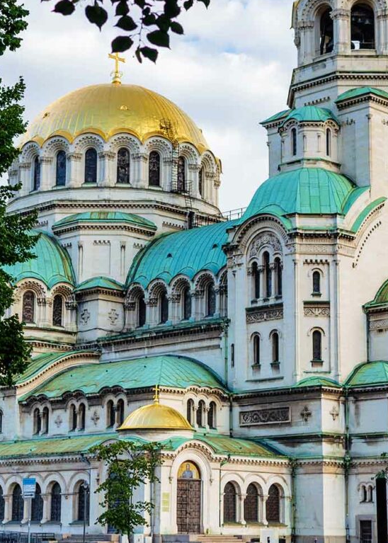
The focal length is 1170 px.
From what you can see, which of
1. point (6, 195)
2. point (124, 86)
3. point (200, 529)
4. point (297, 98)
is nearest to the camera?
point (6, 195)

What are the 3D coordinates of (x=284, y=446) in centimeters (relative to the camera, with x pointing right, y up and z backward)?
(446, -865, -5768)

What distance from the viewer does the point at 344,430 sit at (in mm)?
57002

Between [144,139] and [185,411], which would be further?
[144,139]

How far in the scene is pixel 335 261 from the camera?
190ft

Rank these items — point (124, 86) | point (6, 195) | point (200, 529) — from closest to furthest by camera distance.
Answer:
point (6, 195), point (200, 529), point (124, 86)

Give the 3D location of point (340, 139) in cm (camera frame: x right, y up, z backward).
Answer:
(787, 706, -6269)

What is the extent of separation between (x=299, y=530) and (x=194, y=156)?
2905 cm

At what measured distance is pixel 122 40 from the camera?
10411 mm

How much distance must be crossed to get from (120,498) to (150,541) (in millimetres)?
9887

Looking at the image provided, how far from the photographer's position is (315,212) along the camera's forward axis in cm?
5835

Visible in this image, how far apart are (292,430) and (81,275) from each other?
20.3 meters

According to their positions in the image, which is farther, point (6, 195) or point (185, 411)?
point (185, 411)

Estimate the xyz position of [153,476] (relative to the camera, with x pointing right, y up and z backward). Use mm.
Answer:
(-1630, -8221, -46765)

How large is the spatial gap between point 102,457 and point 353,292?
58.2ft

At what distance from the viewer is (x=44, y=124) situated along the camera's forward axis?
250ft

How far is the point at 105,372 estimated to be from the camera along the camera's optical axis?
64.0 metres

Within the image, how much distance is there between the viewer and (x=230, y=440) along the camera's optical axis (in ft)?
188

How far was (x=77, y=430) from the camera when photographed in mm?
63041

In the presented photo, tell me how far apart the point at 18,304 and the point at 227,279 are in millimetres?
14897

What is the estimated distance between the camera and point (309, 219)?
58.2 m

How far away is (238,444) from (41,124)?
2929 cm

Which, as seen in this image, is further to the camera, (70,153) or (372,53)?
(70,153)
